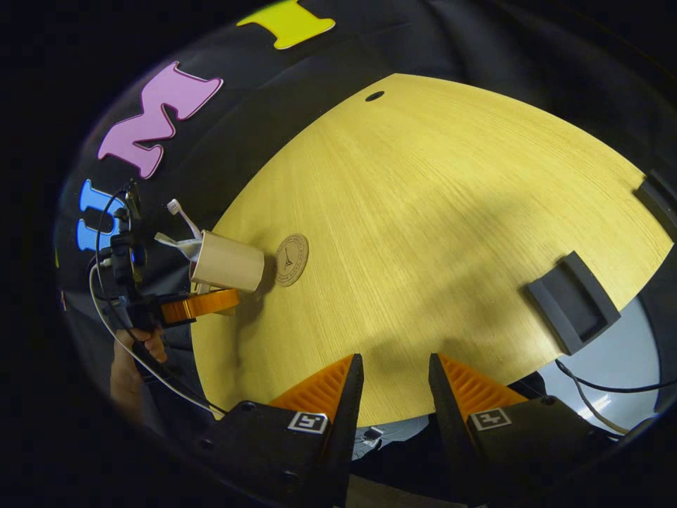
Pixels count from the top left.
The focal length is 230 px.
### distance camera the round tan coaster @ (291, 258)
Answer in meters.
0.382 meters

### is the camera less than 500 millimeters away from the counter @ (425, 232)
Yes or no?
yes

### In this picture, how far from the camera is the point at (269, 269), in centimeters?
43.1 centimeters

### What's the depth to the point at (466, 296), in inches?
6.8 inches

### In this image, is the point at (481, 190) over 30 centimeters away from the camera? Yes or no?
no

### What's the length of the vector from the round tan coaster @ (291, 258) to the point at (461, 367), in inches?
12.8 inches

